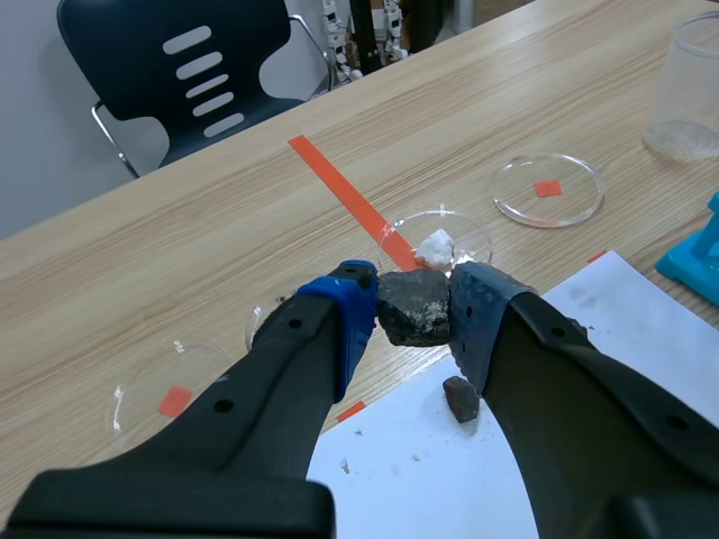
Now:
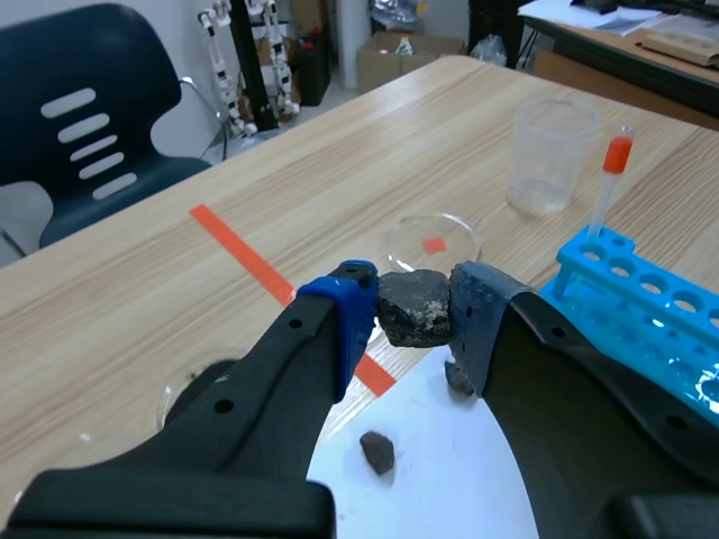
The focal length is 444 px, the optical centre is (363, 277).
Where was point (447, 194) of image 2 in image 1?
[569, 134]
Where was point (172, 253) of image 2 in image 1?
[269, 180]
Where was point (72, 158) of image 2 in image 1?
[187, 95]
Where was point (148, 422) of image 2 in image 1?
[237, 338]
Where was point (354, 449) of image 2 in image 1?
[435, 393]
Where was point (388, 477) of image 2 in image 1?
[470, 427]
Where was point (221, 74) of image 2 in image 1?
[331, 17]
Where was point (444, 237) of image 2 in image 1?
[560, 180]
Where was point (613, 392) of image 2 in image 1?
on the gripper
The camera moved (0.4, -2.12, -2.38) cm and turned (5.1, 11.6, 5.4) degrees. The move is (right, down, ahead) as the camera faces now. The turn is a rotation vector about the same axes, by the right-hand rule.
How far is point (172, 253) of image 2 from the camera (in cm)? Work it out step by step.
Match in image 1: (269, 180)
Lens distortion: small
Without the rotation = (269, 180) rotated by (-5.1, -11.6, -5.4) degrees = (164, 230)
Shift in y = 230 - 253 = -23 px
Pixels from centre = 230 - 277 = -47 px
Depth = (focal length × move down - pixels from centre × move ahead) / shift = (444 × (-2.12) - (-47) × (-2.38)) / (-23) = (-941.28 - 111.86) / (-23) = -1053.14 / (-23) = 45.8 cm
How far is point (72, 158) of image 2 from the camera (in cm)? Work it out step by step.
Match in image 1: (187, 95)
Lens distortion: small
Without the rotation = (187, 95) rotated by (-5.1, -11.6, -5.4) degrees = (64, 145)
Shift in y = 145 - 158 = -13 px
Pixels from centre = 145 - 277 = -132 px
Depth = (focal length × move down - pixels from centre × move ahead) / shift = (444 × (-2.12) - (-132) × (-2.38)) / (-13) = (-941.28 - 314.16) / (-13) = -1255.44 / (-13) = 96.6 cm
